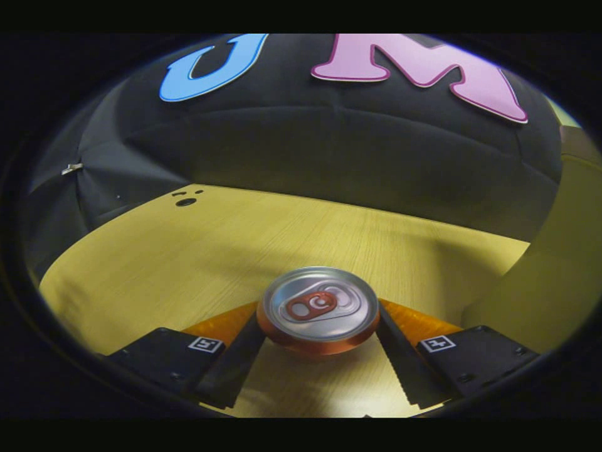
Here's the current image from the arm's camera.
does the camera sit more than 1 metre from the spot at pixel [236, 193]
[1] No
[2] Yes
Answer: [1]
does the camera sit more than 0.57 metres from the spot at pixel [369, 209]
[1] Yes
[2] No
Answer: [2]
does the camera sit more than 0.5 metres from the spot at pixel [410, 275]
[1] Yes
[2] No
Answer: [2]
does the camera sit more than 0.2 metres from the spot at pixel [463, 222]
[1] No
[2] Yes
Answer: [2]
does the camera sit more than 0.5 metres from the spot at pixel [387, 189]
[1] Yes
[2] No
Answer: [2]
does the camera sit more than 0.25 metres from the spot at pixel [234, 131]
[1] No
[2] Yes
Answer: [2]
